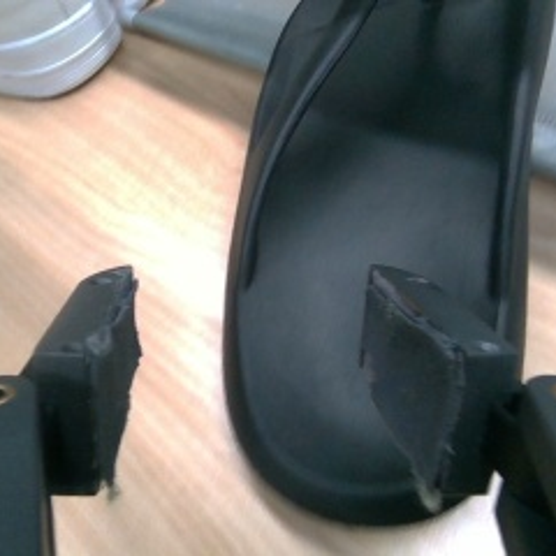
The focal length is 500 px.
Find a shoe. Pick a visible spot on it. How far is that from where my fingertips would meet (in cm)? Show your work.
Where the fingertips would meet: at (249, 316), depth ≈ 11.2 cm
Shoe: at (385, 179), depth ≈ 19.7 cm
Forward = object depth - fingertip depth = 19.7 - 11.2 = 8.5 cm
Right of the fingertips ≈ 6.0 cm
Down from the fingertips ≈ -4.7 cm
Distance = √(forward² + right² + down²) = √(8.5² + 6.0² + (-4.7)²) = 11.4 cm
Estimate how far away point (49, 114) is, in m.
0.312
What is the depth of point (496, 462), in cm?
7.1
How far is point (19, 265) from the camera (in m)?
0.247
